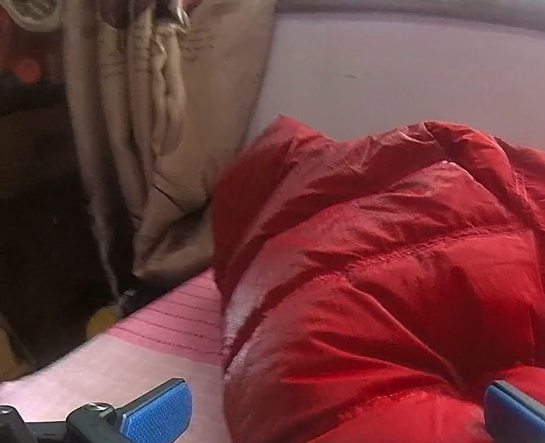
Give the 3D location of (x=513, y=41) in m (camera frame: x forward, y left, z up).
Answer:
(0.439, -0.274, 0.226)

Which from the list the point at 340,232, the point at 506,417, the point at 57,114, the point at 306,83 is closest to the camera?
the point at 506,417

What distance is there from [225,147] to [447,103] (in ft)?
1.088

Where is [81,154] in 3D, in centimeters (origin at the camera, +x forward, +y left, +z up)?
(67.0, 31.3, 11.5)

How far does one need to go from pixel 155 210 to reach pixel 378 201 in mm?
452

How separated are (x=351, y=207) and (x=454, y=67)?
342 mm

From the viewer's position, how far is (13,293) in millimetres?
741

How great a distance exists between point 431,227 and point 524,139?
0.341m

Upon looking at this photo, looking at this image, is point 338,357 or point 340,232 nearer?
point 338,357

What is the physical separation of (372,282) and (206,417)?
0.581 ft

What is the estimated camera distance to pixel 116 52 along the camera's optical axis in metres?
0.654

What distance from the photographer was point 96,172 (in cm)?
69.1

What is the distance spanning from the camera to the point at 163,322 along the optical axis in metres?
0.422

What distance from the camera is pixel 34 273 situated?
0.768 metres

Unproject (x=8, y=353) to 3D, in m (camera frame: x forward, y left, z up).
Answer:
(0.762, 0.556, -0.243)

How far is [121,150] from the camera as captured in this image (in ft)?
2.341

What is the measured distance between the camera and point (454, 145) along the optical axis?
24.8 centimetres

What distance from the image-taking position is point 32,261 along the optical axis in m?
0.764

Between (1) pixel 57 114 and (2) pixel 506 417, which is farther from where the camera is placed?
(1) pixel 57 114

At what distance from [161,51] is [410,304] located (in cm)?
62.5

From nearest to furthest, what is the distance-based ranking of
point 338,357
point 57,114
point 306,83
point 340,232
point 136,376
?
point 338,357, point 340,232, point 136,376, point 306,83, point 57,114

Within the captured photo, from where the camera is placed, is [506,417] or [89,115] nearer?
[506,417]

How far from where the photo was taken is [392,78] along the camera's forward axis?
53.3cm
